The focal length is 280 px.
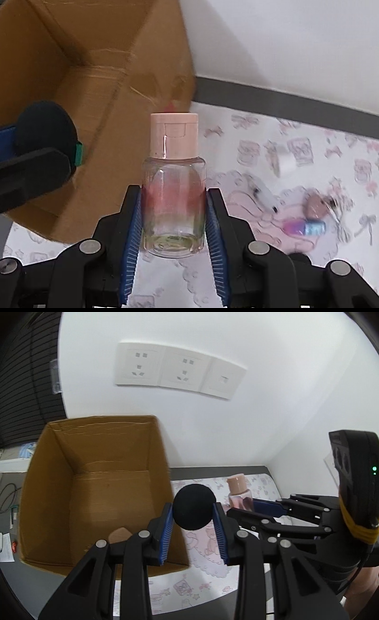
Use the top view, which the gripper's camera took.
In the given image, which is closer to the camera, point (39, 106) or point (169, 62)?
point (39, 106)

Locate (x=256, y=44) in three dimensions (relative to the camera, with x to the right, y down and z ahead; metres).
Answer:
(0.096, -0.150, 0.355)

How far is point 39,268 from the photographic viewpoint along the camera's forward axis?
68 mm

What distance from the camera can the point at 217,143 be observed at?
0.421 metres

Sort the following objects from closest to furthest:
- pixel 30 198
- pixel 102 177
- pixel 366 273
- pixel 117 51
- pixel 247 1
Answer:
pixel 30 198 < pixel 102 177 < pixel 247 1 < pixel 366 273 < pixel 117 51

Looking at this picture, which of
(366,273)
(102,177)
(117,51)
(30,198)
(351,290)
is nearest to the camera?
(351,290)

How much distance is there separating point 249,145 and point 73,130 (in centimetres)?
33.6

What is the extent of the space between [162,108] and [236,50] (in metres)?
0.156

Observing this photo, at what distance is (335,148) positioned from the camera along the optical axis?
1.281ft

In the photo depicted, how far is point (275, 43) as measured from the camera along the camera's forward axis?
34.0 cm

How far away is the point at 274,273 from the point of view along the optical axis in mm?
69

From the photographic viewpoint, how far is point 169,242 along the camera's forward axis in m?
0.110

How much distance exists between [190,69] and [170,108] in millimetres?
94

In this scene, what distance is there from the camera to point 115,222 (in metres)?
0.093

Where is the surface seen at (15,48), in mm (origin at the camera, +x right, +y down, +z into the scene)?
(-283, -168, 361)

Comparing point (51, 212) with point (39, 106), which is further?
point (51, 212)

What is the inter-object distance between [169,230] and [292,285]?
5.8 centimetres

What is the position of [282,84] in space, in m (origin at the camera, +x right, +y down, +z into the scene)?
(0.151, -0.110, 0.418)

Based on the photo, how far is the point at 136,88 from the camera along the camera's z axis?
235 mm

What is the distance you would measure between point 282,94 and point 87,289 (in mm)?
433

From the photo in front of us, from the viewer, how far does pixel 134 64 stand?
221 mm

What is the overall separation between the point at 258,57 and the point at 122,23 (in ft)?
0.684
